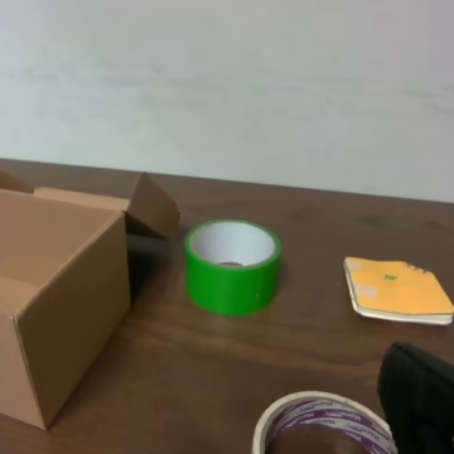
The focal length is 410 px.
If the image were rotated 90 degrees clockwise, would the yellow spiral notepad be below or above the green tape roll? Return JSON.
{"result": "below"}
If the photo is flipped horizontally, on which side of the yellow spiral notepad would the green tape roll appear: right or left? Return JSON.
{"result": "right"}
